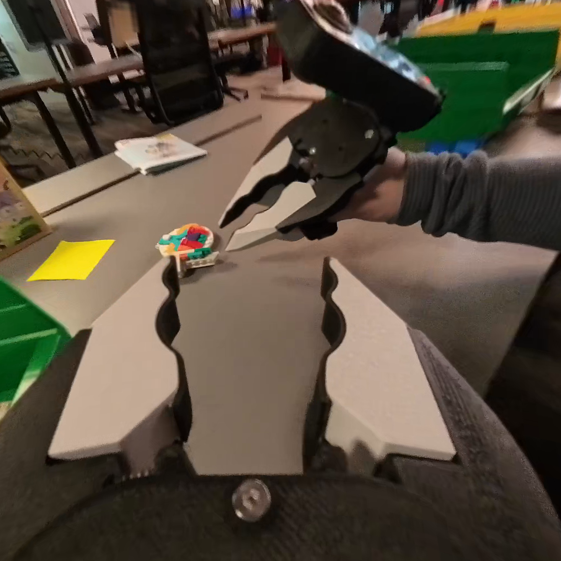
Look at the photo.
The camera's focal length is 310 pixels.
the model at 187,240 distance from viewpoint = 13.5 in
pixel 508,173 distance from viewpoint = 9.7 in
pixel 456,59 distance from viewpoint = 23.7 in
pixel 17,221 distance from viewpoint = 15.0 in
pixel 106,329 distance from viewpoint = 3.4 in
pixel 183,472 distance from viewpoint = 2.1 in
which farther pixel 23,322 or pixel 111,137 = Pixel 111,137
